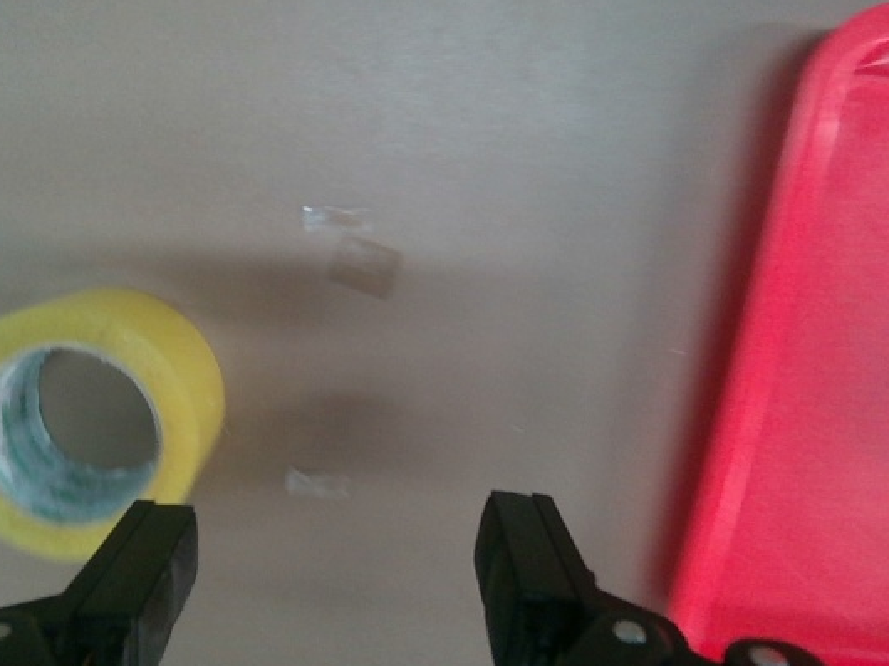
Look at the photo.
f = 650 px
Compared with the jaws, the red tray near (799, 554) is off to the right.
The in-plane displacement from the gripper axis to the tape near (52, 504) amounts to 12.8 cm to the left and 3.7 cm down.
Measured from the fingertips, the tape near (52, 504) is 17.0 cm away.
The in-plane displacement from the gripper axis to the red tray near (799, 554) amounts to 22.4 cm to the right and 8.6 cm down.
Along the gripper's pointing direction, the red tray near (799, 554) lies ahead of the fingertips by 15.2 cm.
